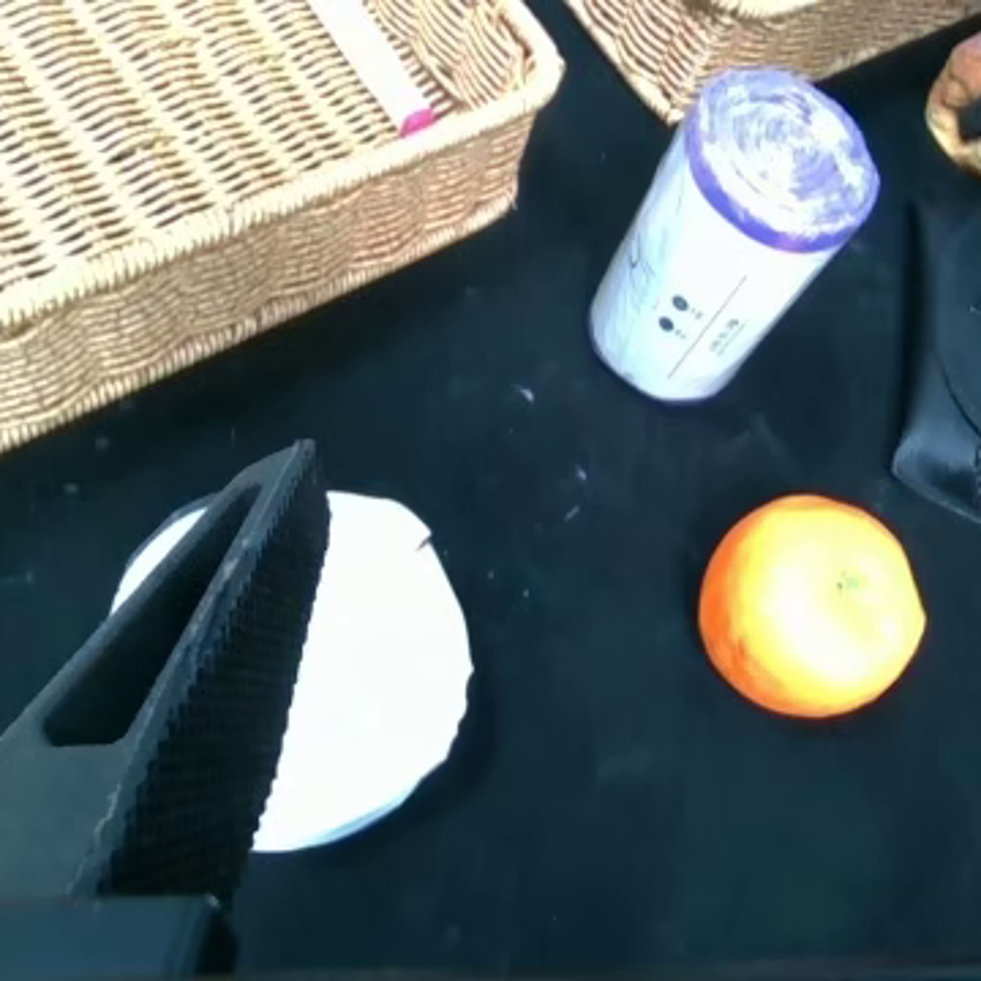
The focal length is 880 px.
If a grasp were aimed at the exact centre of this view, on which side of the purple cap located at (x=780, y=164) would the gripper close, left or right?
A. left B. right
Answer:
A. left
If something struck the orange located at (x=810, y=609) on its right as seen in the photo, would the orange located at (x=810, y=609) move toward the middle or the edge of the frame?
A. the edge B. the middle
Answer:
B. the middle
